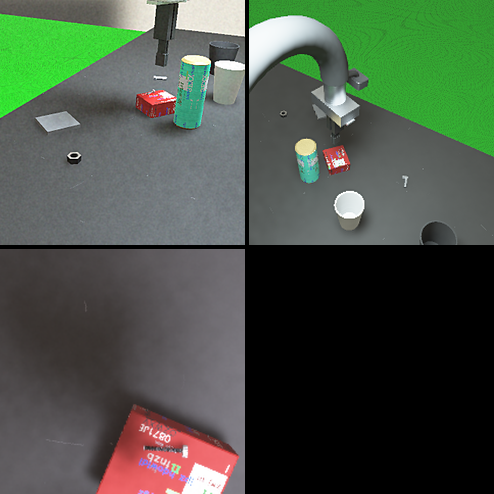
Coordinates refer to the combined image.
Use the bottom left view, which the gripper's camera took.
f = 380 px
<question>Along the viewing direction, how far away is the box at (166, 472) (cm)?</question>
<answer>The camera is 22.4 cm from the box at (166, 472).</answer>
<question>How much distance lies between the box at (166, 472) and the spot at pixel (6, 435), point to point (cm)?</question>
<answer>I'd say 11.2 cm.</answer>
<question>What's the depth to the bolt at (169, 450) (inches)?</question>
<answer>Looks like 8.6 in.</answer>
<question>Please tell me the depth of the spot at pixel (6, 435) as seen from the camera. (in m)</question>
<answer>Approximately 0.263 m.</answer>
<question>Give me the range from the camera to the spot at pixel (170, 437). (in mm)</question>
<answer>The camera is 223 mm from the spot at pixel (170, 437).</answer>
